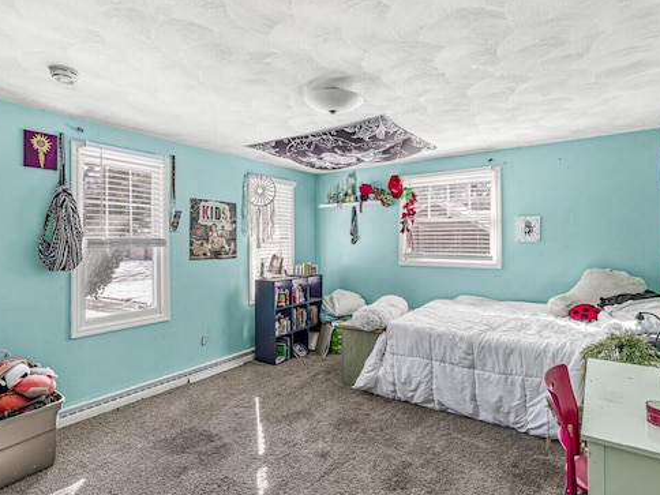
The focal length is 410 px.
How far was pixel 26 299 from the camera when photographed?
2825mm

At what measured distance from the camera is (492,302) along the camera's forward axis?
444cm

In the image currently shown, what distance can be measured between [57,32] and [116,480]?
8.00 ft

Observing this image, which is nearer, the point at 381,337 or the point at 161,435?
the point at 161,435

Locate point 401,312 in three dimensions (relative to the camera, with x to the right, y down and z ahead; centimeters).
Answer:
(71, 66, 419)

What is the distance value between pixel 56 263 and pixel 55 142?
0.93 m

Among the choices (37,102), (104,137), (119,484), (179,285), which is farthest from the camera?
(179,285)

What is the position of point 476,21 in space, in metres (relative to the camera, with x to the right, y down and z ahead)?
(0.66, -1.02, 1.86)

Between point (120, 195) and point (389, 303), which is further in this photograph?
point (389, 303)

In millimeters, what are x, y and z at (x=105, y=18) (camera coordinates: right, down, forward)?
(-995, -1014, 1732)

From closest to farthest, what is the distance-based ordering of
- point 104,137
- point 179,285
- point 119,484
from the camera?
point 119,484 < point 104,137 < point 179,285

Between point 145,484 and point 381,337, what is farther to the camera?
point 381,337

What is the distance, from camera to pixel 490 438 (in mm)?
2934

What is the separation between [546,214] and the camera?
14.4 feet

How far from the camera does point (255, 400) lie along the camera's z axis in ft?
11.7

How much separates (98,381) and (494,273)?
405 cm

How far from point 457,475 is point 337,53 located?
249 cm

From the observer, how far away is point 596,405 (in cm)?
152

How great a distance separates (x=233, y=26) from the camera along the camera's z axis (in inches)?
72.4

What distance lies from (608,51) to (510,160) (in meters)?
2.36

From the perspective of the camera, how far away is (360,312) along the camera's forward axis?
3.84m

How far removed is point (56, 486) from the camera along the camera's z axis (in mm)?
2276

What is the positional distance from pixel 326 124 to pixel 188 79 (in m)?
1.34
